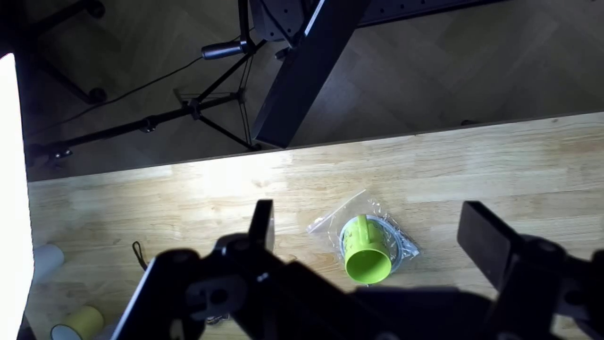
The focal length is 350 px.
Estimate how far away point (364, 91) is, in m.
1.337
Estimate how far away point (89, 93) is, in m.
1.525
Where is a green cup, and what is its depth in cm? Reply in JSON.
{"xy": [368, 265], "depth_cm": 69.6}
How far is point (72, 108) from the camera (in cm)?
161.7
